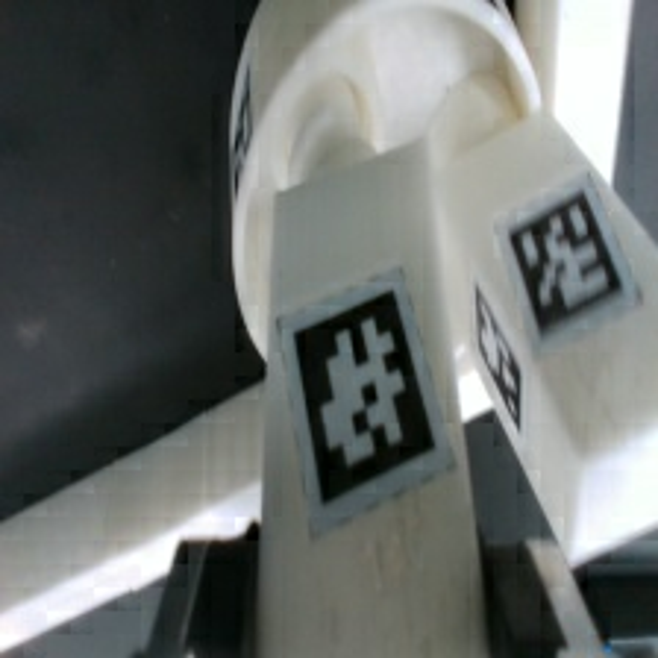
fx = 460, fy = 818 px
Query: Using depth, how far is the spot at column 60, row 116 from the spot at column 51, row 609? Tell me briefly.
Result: Roughly 0.146 meters in a straight line.
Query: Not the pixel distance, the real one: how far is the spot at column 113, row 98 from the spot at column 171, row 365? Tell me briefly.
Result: It comes to 0.078 meters.
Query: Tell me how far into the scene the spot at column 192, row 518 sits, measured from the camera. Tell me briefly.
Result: Depth: 0.208 meters.
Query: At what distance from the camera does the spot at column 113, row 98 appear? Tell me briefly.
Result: It's about 0.149 meters away.
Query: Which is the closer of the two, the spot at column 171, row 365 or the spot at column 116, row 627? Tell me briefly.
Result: Going with the spot at column 171, row 365.
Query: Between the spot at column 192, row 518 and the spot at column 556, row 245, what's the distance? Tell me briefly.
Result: They're about 0.161 meters apart.
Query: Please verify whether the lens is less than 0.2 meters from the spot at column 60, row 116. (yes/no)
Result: Yes.
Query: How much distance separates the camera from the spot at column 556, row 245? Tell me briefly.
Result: 0.121 meters or so.
